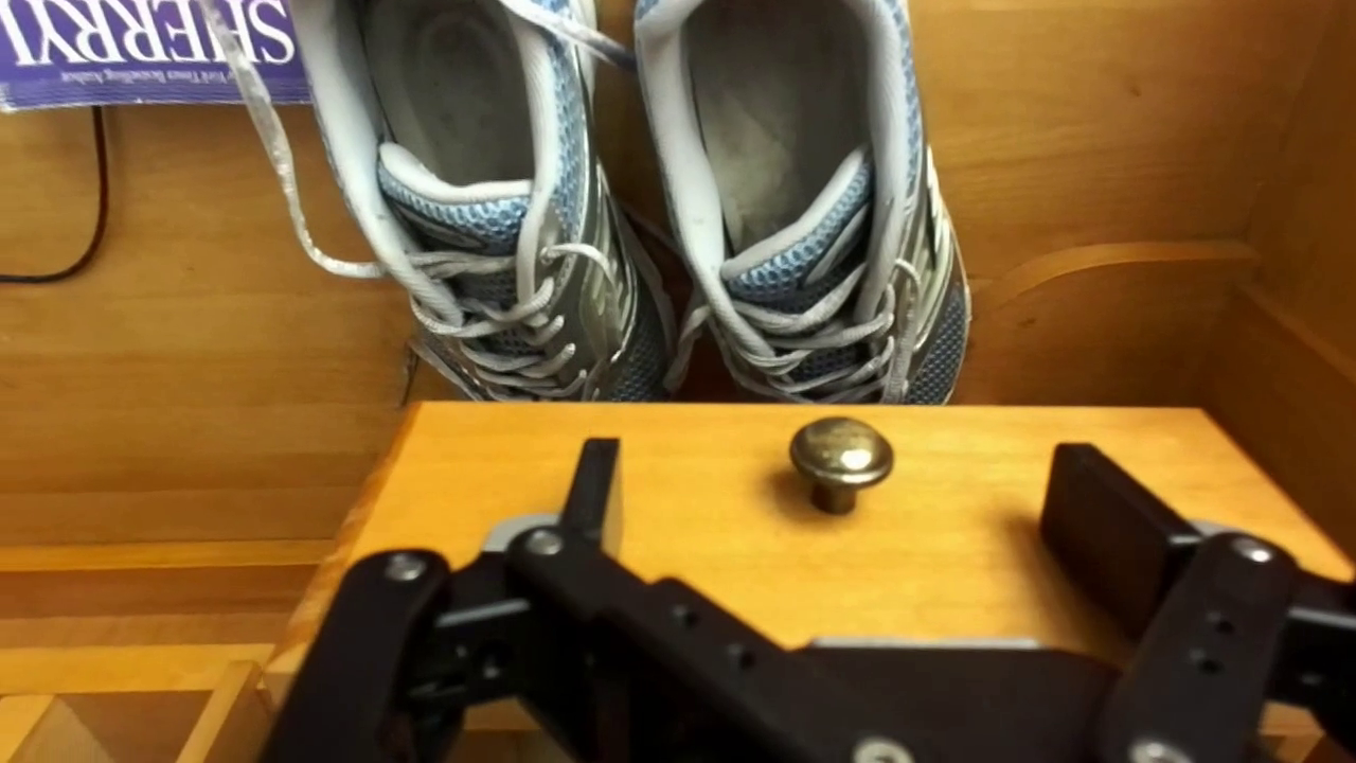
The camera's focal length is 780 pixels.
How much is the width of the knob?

0.019 m.

